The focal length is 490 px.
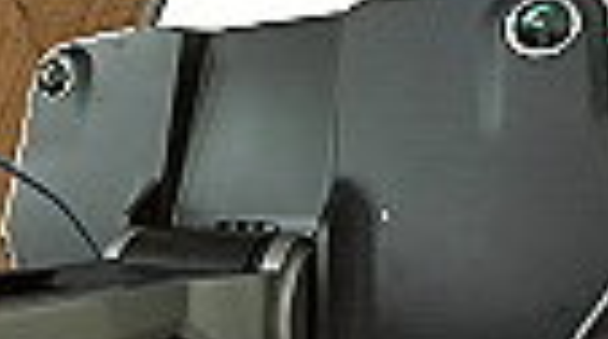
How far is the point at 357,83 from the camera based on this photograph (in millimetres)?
447

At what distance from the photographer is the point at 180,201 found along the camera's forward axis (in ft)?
1.721

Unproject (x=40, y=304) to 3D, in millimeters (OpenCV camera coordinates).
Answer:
(-110, 56, 200)

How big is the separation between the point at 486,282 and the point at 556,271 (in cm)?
5.1

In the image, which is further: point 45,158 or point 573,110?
point 45,158

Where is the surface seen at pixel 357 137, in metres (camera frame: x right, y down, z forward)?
(0.048, -0.029, 0.434)

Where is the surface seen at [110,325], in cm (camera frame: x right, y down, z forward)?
(-8.9, 7.2, 22.3)

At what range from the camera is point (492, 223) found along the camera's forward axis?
0.393 metres

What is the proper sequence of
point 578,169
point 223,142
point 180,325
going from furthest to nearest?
point 223,142, point 578,169, point 180,325

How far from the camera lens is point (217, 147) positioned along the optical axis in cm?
52.8

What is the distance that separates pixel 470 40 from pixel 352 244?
0.204 m

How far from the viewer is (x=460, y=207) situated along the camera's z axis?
0.401m

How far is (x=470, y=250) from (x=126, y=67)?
42.3 cm

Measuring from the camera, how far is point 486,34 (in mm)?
418

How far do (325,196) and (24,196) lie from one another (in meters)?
0.368

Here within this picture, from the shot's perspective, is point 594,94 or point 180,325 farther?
point 594,94

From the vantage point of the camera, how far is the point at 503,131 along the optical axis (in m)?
0.404

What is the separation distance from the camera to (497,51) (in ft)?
1.354

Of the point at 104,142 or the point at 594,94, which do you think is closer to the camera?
the point at 594,94

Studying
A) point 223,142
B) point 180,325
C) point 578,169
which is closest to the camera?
point 180,325

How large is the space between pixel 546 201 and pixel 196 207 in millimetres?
331

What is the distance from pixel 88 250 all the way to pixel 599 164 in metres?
0.493

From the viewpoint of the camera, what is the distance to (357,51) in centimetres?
45.4
